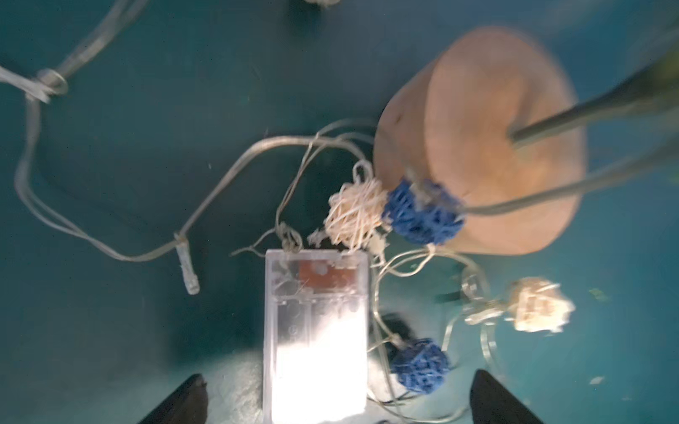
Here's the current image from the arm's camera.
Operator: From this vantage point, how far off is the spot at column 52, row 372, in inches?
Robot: 4.5 in
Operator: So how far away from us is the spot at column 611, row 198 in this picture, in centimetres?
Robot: 23.8 cm
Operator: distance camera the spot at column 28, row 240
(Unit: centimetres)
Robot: 11.3 cm
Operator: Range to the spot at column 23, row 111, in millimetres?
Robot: 114 mm
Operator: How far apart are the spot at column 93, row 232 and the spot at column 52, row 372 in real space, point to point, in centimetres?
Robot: 5.4 cm
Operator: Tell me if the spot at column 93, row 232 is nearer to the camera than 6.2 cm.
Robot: No
